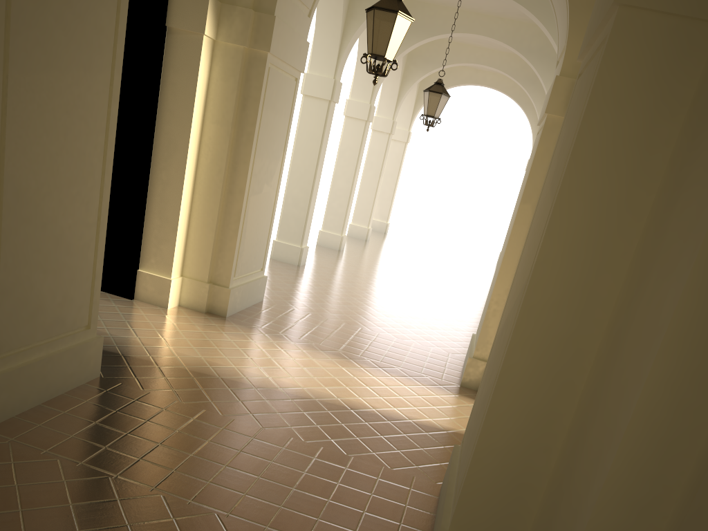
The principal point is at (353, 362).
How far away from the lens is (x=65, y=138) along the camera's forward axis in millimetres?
4680

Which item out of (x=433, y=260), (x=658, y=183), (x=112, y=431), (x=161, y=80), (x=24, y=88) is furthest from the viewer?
(x=433, y=260)

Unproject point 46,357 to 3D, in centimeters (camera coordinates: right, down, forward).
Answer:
(-261, -4, 515)

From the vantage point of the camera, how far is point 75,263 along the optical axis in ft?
17.2

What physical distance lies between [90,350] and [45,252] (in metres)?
1.19

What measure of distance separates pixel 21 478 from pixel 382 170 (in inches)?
710

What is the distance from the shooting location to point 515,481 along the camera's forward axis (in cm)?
381

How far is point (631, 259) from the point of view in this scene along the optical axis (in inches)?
131

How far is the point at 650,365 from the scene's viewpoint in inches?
98.7

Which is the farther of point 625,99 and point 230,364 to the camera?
point 230,364

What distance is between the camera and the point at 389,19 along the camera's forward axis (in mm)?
5779

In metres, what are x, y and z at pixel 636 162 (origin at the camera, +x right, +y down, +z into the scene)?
(1.49, -1.05, 3.19)

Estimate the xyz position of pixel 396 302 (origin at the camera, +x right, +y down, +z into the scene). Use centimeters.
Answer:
(88, -123, 1253)

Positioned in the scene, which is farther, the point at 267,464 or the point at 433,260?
the point at 433,260

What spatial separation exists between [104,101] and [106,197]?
796 millimetres

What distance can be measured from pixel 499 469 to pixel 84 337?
4004mm

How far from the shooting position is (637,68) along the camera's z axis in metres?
3.08

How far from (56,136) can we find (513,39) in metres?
13.8

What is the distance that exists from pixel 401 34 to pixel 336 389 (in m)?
3.79

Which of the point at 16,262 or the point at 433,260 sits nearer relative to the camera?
the point at 16,262

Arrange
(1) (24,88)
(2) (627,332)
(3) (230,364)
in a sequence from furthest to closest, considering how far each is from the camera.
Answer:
(3) (230,364) > (1) (24,88) > (2) (627,332)

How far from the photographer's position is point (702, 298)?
2.38 metres

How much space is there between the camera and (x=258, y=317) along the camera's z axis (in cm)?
921
